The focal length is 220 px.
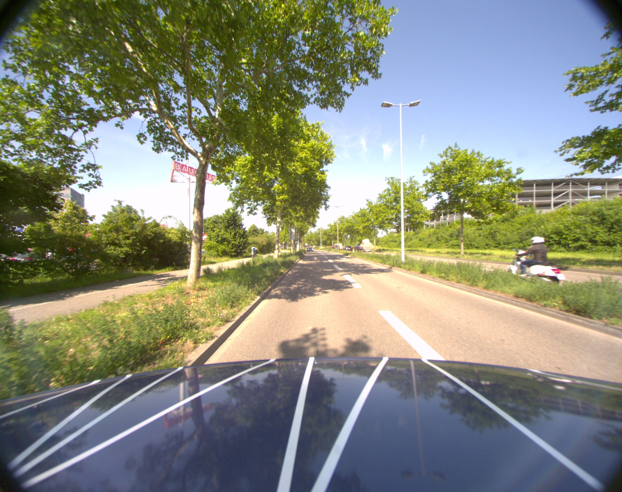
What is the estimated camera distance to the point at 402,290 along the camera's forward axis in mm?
7607

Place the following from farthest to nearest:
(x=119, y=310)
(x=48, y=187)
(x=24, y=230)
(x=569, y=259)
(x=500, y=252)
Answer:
(x=500, y=252), (x=24, y=230), (x=48, y=187), (x=569, y=259), (x=119, y=310)

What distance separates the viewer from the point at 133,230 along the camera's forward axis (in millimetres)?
12543

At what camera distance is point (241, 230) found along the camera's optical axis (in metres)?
28.9

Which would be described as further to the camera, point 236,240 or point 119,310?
point 236,240

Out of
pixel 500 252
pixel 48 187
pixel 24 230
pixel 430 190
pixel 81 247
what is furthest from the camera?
pixel 500 252

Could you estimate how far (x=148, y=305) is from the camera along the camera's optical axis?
18.5ft

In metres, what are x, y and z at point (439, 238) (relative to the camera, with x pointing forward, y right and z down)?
(46.27, 26.94, -2.13)

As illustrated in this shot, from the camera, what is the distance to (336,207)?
4810cm

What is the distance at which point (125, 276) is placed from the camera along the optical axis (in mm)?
11872

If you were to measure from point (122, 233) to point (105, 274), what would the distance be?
3.07 metres

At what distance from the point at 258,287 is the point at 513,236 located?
114 feet

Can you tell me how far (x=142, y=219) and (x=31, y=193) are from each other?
21.0 ft

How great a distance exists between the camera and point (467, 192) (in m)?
21.3

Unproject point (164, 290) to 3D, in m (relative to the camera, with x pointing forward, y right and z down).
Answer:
(8.43, -5.72, 1.62)

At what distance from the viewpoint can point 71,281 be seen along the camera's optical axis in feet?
33.7

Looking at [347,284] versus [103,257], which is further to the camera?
[103,257]

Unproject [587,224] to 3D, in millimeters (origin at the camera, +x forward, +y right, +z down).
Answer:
(21858, 27517, -2333)

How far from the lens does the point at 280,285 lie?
30.1ft

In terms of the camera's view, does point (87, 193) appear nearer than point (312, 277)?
Yes

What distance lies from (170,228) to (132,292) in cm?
1038

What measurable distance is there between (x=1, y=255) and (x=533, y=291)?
15480 millimetres

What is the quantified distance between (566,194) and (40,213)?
4719 inches
